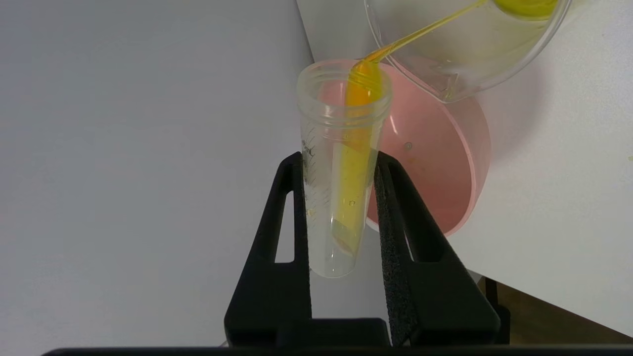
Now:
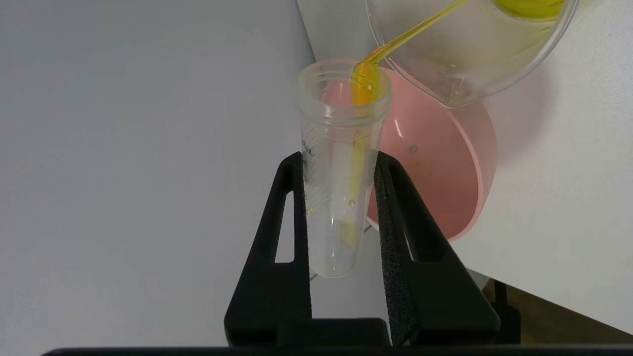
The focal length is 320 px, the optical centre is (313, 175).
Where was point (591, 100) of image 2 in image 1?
[583, 99]
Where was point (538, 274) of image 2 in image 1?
[528, 271]
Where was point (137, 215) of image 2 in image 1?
[130, 206]
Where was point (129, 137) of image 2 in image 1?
[123, 128]
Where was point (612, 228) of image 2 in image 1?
[601, 226]
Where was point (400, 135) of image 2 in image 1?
[395, 132]
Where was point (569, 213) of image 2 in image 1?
[560, 211]
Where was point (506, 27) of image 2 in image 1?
[502, 25]
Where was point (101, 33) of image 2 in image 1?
[95, 21]
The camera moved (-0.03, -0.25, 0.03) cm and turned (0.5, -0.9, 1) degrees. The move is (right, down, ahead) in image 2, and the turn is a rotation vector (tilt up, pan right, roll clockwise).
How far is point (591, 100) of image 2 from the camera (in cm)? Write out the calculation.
Same point in image 1: (583, 99)
Lens distortion: small
With the camera's turn undone = (583, 99) rotated by (-0.5, 0.9, -1) degrees = (590, 96)
Parallax in y = 96 − 100 = -4 px, too small to triangulate
Estimated depth ≈ 19.2 cm
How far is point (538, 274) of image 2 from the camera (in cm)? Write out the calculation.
Same point in image 1: (528, 271)
Lens distortion: small
With the camera's turn undone = (528, 271) rotated by (-0.5, 0.9, -1) degrees = (538, 271)
Parallax in y = 271 − 274 = -3 px, too small to triangulate
Estimated depth ≈ 28.8 cm
